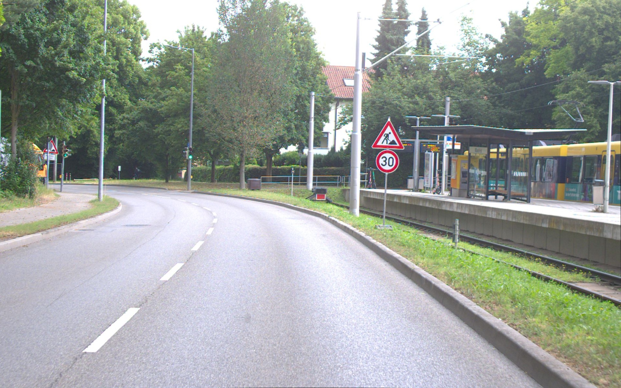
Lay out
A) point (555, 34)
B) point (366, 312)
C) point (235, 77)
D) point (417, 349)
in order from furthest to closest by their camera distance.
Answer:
point (555, 34)
point (235, 77)
point (366, 312)
point (417, 349)

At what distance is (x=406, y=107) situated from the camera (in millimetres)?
79703

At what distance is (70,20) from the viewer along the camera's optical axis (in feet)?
136

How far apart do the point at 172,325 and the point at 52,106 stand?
33.4 metres

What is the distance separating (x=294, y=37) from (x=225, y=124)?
283 inches

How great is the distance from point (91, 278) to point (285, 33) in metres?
59.7

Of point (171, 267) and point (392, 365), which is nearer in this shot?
point (392, 365)

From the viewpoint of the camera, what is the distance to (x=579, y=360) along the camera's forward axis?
26.3ft

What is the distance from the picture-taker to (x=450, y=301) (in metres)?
12.6

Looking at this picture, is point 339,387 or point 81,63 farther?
point 81,63

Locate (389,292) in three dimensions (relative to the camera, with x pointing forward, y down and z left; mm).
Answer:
(13941, 1277, -1024)

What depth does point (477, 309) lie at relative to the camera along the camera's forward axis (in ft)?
36.7

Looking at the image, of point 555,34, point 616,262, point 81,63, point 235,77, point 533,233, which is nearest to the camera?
point 616,262

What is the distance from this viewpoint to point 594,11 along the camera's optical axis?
2584 inches

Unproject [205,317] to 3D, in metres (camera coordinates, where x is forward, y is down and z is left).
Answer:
(11.46, 1.31, 1.06)

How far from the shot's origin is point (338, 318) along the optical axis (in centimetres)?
1154

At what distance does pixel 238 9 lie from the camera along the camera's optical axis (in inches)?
2763

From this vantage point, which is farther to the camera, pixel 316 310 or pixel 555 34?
pixel 555 34

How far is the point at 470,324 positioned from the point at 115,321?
140 inches

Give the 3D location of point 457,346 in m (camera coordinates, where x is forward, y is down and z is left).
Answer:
(9.69, 1.35, -1.30)

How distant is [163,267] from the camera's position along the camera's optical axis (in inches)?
681

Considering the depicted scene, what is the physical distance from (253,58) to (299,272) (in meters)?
55.0

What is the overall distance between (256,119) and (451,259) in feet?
178
